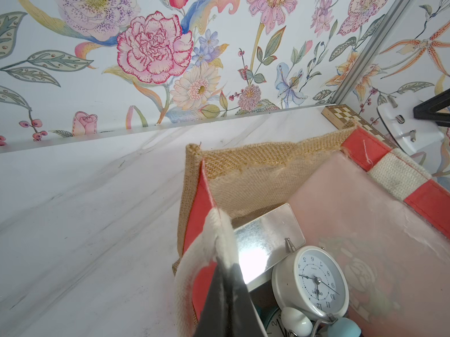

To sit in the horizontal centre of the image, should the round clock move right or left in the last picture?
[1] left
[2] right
1
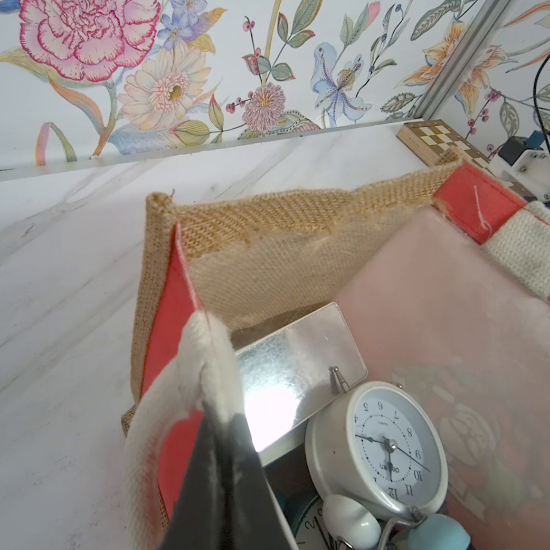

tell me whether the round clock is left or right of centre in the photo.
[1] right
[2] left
1
